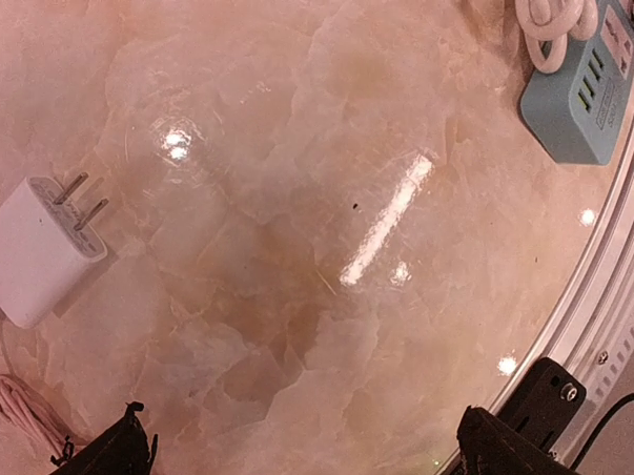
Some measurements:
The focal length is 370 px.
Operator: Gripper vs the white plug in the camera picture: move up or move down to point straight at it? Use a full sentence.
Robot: For pointing at the white plug, the required shift in the wrist image is up.
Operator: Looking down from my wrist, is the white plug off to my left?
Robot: Yes
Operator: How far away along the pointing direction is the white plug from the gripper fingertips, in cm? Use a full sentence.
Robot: The forward distance from the fingertips along the approach axis to the white plug is 3.4 cm.
